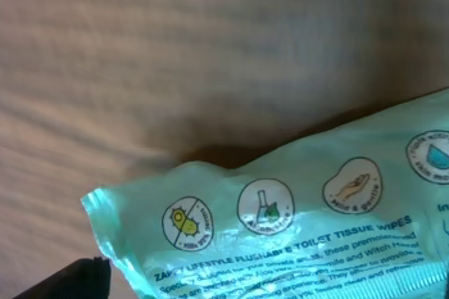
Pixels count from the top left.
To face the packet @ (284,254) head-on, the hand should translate 0.003 m right and 0.008 m up.
